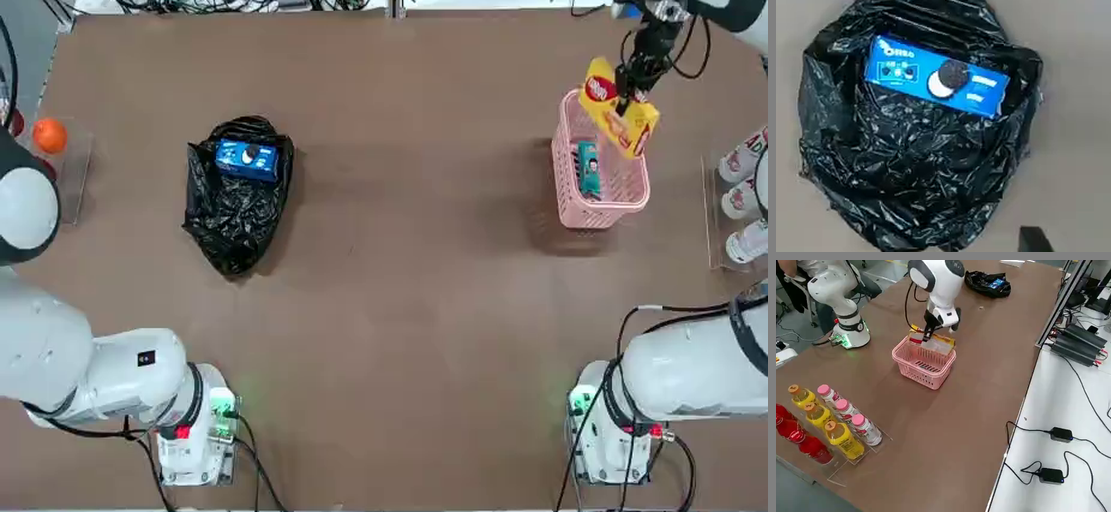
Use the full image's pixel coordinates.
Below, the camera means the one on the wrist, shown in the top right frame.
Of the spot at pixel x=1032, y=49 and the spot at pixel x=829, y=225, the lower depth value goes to the spot at pixel x=1032, y=49.
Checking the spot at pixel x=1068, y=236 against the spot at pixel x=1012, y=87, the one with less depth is the spot at pixel x=1012, y=87.
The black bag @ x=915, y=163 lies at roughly 65 cm from the camera.
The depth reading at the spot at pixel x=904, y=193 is 65 cm.
